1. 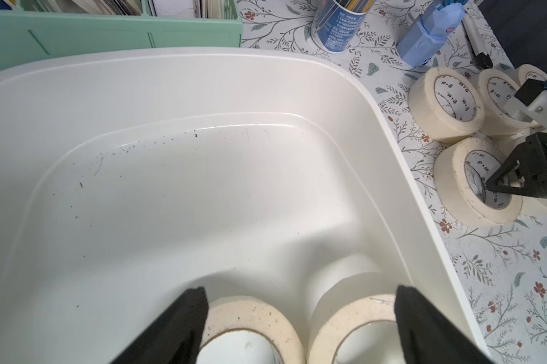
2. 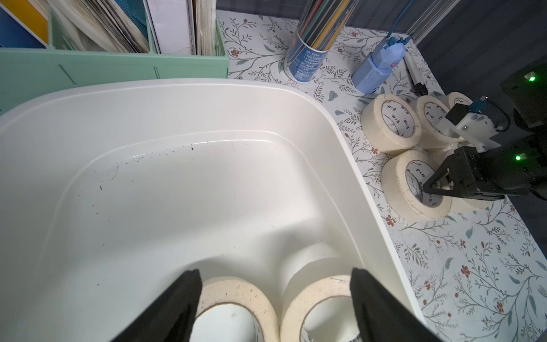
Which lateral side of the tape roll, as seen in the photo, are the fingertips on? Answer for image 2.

Left.

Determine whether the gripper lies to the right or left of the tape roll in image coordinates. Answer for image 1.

Left.

